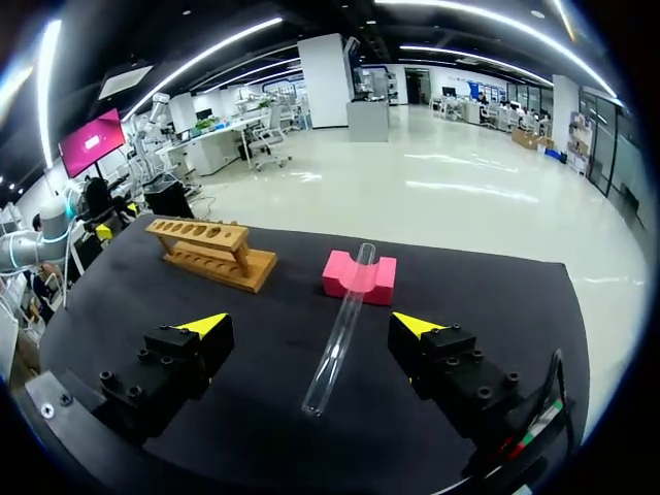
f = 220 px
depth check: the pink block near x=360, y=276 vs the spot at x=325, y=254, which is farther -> the spot at x=325, y=254
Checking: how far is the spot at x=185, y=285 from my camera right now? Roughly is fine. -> 305 millimeters
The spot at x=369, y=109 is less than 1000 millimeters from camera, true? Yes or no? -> no
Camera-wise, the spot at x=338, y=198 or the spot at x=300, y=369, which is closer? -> the spot at x=300, y=369
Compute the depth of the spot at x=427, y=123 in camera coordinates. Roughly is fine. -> 4187 millimeters
